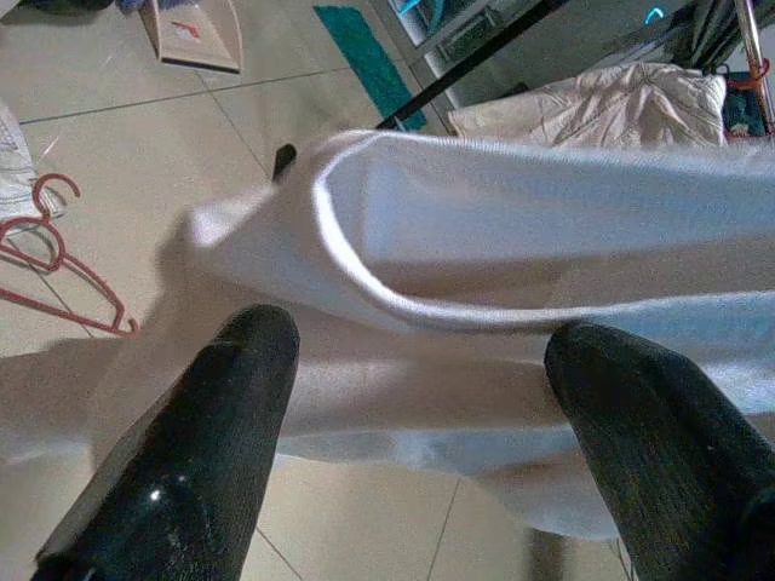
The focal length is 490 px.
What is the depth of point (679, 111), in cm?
89.3
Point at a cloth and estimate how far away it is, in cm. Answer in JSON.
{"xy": [638, 105], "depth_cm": 92.8}
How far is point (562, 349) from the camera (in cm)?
9.1
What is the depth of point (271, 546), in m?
0.795
